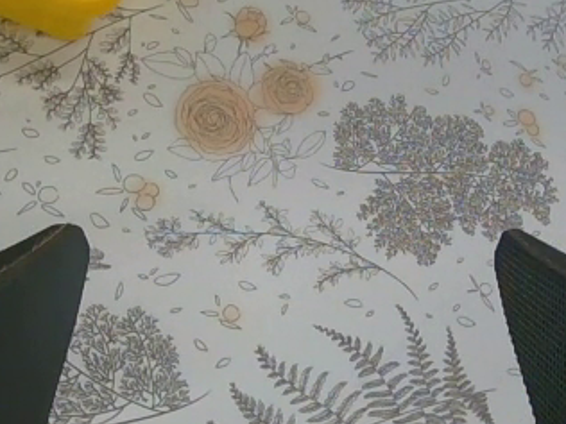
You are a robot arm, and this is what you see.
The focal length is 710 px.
Query: Depth of the spot at pixel column 470, row 169 from the viewer? No need to be exact.
Result: 0.37 m
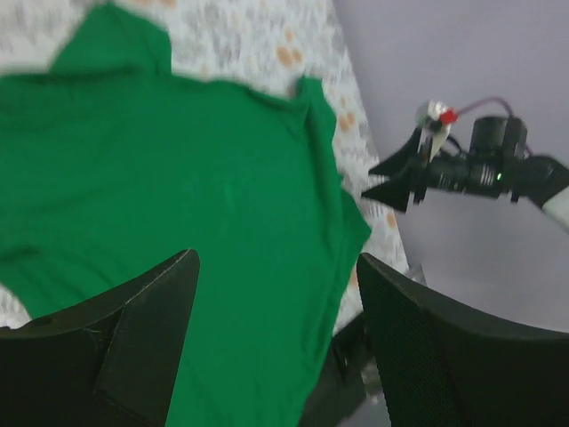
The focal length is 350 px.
Query: Depth of the spot at pixel column 372, row 107 from the viewer? No need to be exact.
Result: 0.81 m
